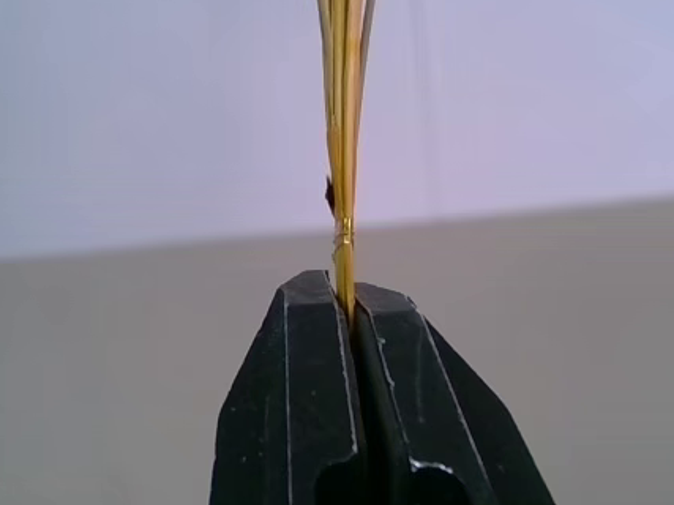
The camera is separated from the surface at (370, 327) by 7.6 cm.
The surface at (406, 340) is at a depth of 7.4 cm.
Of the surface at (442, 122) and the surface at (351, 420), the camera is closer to the surface at (351, 420).
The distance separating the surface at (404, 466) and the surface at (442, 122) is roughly 49.5 cm.
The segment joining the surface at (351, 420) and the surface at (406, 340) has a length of 1.4 cm.
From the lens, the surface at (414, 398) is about 6.7 cm away.
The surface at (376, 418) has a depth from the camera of 6.8 cm.
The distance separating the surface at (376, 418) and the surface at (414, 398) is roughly 0.5 cm.
